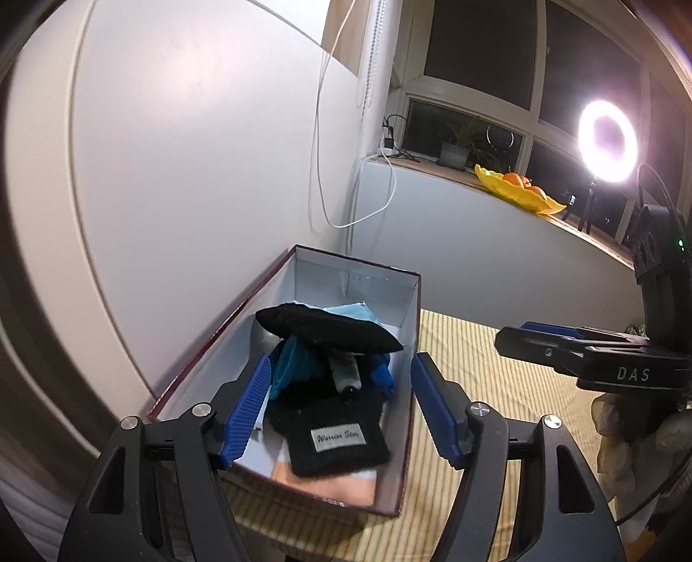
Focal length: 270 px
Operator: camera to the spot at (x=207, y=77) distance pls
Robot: approximately 12.5 cm
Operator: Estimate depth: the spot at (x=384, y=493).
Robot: approximately 15.0 cm
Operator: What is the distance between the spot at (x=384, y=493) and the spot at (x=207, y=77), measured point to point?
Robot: approximately 32.3 cm
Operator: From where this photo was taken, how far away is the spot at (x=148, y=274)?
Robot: approximately 14.6 cm
